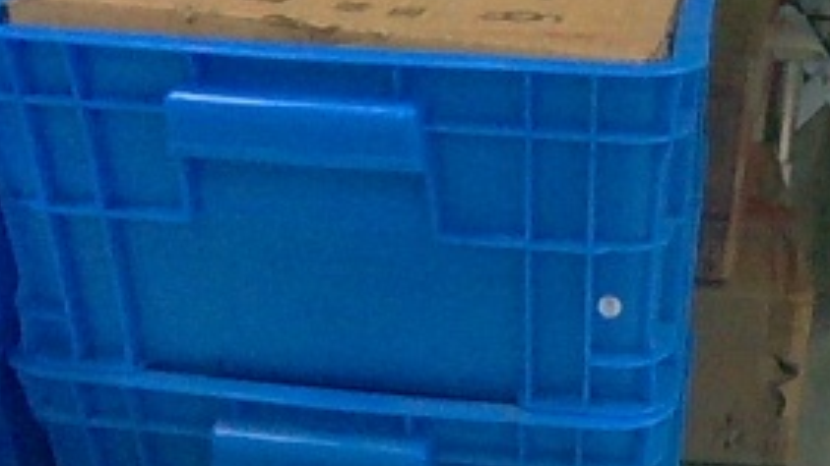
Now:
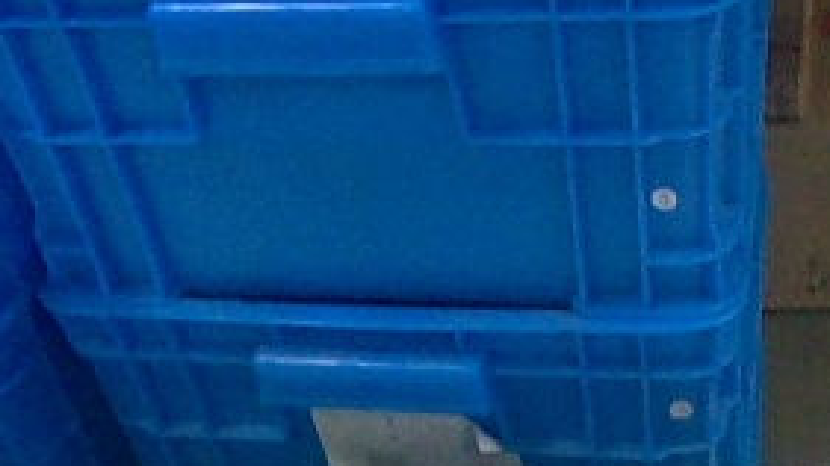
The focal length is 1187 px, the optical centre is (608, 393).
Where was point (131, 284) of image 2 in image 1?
[102, 352]
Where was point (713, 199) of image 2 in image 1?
[652, 310]
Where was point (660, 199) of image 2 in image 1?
[605, 306]
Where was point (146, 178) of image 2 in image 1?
[133, 252]
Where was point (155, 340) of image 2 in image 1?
[115, 408]
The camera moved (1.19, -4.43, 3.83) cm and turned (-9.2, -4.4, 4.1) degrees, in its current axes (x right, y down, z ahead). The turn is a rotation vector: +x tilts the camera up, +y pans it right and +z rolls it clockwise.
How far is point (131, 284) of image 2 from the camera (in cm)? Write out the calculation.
Same point in image 1: (102, 352)
Lens distortion: small
Corrected for the turn = (102, 352) rotated by (9.2, 4.4, -4.1) degrees = (191, 196)
Disparity in y = 196 - 284 = -88 px
Pixels from centre = 196 - 393 = -197 px
Depth = (focal length · move down - pixels from centre · move ahead) / disparity = (1187 · (-4.43) - (-197) · 3.83) / (-88) = (-5258.41 - (-754.51)) / (-88) = -4503.9 / (-88) = 51.2 cm
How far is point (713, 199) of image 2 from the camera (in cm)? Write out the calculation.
Same point in image 1: (652, 310)
Lens distortion: small
Corrected for the turn = (652, 310) rotated by (9.2, 4.4, -4.1) degrees = (733, 107)
Disparity in y = 107 - 199 = -92 px
Pixels from centre = 107 - 393 = -286 px
Depth = (focal length · move down - pixels from centre · move ahead) / disparity = (1187 · (-4.43) - (-286) · 3.83) / (-92) = (-5258.41 - (-1095.38)) / (-92) = -4163.03 / (-92) = 45.3 cm
